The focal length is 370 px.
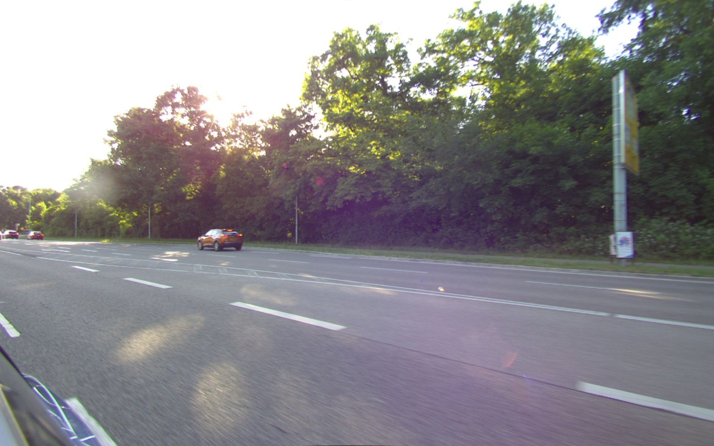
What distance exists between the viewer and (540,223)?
17.9m

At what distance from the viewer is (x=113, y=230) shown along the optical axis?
65503 mm

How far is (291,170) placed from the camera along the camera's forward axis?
1252 inches

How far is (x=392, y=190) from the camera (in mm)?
23691

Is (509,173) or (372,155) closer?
(509,173)

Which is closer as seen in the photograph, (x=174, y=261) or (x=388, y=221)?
(x=174, y=261)

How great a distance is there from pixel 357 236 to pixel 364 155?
5.79 meters

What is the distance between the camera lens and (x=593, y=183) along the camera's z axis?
1790cm

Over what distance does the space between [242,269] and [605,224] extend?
16692mm

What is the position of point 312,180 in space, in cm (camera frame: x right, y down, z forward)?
(-265, -274, 2555)

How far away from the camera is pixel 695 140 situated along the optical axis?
16010 mm

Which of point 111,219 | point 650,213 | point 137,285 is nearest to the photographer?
point 137,285

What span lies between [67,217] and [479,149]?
3393 inches

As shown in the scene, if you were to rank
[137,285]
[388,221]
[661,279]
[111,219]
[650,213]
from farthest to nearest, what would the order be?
[111,219] > [388,221] > [650,213] > [661,279] > [137,285]

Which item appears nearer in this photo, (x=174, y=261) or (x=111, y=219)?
(x=174, y=261)

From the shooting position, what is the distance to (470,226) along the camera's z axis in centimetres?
2139

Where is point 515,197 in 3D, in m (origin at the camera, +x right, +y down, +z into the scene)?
(8.70, -1.23, 19.64)

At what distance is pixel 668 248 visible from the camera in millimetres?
14782

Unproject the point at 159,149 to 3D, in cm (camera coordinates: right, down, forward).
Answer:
(-2095, -763, 4052)

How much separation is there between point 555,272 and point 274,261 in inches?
488

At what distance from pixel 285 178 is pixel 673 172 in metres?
26.0

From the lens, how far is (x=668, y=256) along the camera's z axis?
584 inches

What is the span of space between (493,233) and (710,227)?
8392 millimetres
